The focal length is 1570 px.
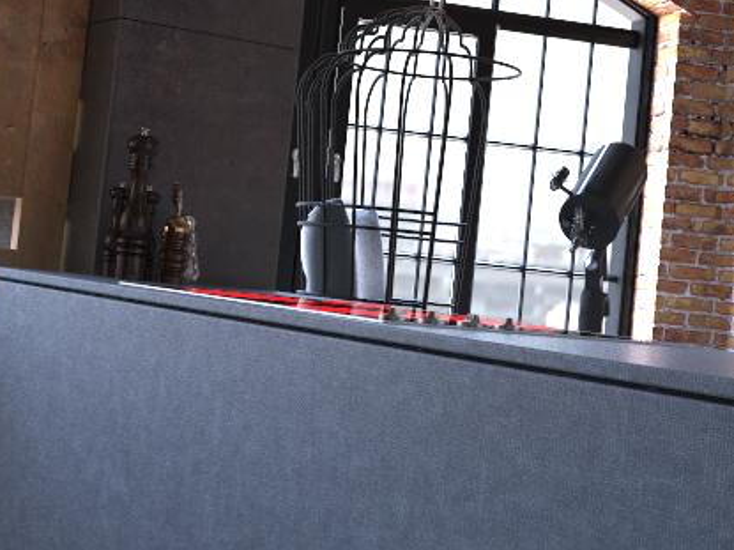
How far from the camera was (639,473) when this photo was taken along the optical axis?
1430 mm

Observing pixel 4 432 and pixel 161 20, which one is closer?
pixel 4 432

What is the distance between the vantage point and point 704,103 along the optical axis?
6.59 meters

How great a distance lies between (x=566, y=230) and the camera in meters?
5.54

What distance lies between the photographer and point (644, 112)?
6.74m

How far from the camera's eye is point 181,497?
2.17 meters

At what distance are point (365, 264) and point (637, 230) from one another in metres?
2.22

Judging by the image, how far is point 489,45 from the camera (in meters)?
6.60

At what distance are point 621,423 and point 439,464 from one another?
285 mm

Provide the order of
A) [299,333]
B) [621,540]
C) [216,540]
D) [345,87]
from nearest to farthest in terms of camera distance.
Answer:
1. [621,540]
2. [299,333]
3. [216,540]
4. [345,87]

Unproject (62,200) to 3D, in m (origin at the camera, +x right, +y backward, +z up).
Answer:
(-0.61, -3.13, 0.15)

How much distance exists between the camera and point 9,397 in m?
2.74

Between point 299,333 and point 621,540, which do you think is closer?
point 621,540

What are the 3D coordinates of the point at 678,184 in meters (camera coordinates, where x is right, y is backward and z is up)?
(1.30, -6.57, 0.38)

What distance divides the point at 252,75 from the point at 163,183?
30cm

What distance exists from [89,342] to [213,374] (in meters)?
0.42

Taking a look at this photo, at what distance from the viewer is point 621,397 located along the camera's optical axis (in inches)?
57.3

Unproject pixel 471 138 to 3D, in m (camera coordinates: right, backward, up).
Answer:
(0.44, -6.59, 0.58)

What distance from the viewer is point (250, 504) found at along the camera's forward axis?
2.01 meters

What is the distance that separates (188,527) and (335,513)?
371mm

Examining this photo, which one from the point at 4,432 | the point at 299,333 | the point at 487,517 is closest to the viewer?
the point at 487,517

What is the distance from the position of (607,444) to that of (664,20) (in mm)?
5472

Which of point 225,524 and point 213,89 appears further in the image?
point 213,89
